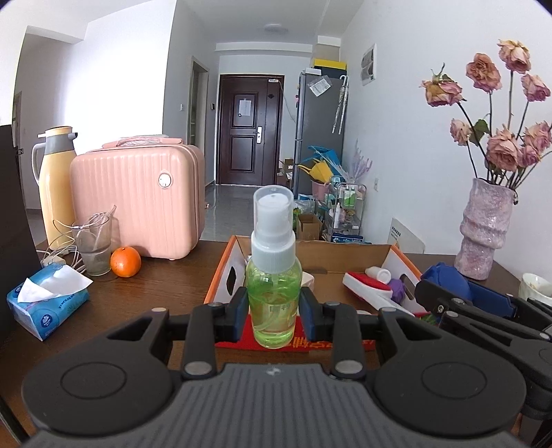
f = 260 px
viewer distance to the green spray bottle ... 12.2 centimeters
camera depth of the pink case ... 47.4 centimeters
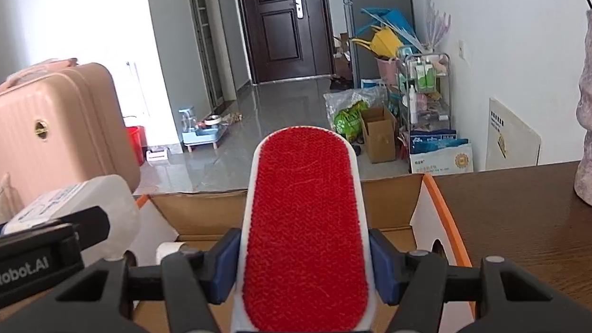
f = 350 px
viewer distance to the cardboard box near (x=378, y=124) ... 211.0 centimeters
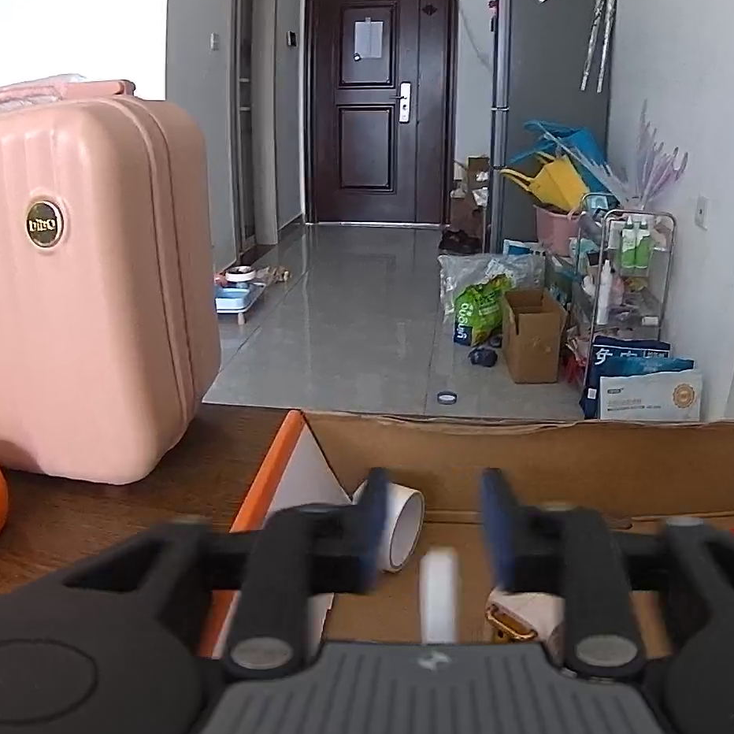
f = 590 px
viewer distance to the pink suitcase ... 25.7 centimeters
